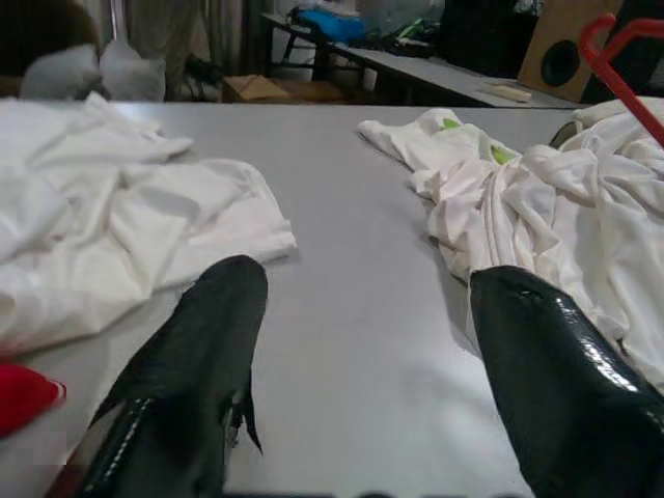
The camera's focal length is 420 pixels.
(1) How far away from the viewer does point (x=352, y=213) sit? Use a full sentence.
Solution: In camera coordinates, point (x=352, y=213) has a depth of 16.2 in.
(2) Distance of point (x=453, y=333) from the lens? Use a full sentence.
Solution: Looking through the camera, point (x=453, y=333) is about 11.2 in away.
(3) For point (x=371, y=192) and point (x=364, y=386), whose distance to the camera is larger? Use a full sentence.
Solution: Of point (x=371, y=192) and point (x=364, y=386), the one farther from the camera is point (x=371, y=192).
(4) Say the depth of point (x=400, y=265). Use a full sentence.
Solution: Point (x=400, y=265) sits 13.7 in from the camera.
